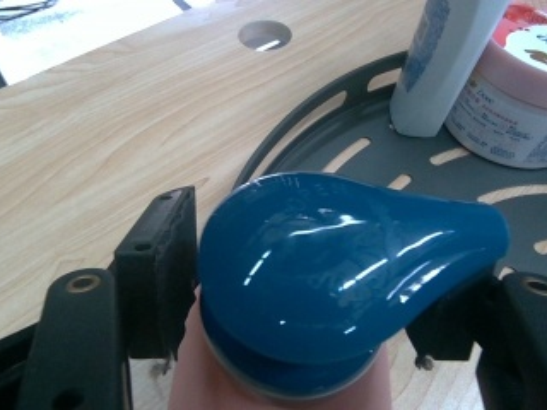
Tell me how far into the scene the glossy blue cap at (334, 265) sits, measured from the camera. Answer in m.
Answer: 0.071
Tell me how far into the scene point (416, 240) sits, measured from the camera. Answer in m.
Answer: 0.075
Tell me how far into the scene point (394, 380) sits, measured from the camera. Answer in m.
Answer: 0.184
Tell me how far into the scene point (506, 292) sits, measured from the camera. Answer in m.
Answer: 0.070
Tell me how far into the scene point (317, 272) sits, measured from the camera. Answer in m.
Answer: 0.070
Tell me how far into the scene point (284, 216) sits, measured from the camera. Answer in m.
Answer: 0.076
